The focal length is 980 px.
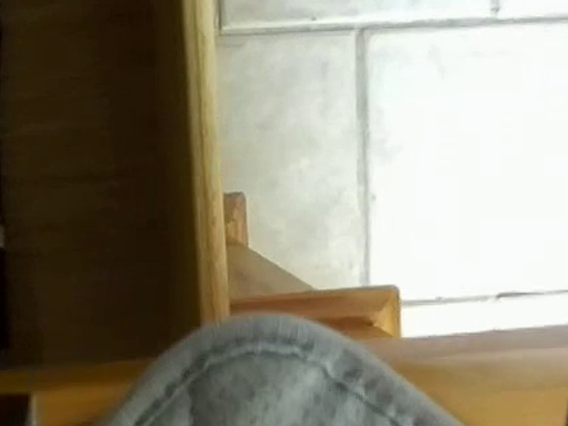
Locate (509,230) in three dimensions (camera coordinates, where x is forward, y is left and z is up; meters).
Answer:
(1.224, -0.259, -0.023)

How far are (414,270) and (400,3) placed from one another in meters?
0.305

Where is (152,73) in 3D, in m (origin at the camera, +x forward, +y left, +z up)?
(0.476, 0.064, 0.067)

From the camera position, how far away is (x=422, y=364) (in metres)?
0.251

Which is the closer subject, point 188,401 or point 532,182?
point 188,401

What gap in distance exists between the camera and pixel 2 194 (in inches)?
18.18

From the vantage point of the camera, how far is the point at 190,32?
0.362 m

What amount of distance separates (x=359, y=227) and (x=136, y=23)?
28.90 inches

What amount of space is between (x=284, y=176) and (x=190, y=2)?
79.8 centimetres

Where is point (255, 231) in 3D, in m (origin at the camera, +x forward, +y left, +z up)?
(1.157, 0.035, -0.022)

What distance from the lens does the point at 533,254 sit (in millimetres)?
1234

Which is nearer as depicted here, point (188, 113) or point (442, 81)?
point (188, 113)

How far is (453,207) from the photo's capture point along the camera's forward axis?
1.206 metres

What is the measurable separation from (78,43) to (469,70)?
0.791m

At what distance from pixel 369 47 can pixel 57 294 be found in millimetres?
756

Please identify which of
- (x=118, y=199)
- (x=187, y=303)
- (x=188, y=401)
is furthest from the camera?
(x=118, y=199)

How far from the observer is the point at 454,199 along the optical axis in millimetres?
1205

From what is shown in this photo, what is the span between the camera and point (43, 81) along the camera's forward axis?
1.523 ft

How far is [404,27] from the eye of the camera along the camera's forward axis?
3.844 feet

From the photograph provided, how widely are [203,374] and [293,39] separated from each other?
3.123ft

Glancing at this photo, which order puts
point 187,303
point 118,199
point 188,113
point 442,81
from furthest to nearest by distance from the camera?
1. point 442,81
2. point 118,199
3. point 187,303
4. point 188,113

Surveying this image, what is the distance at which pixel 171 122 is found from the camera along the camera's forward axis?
43.3 cm
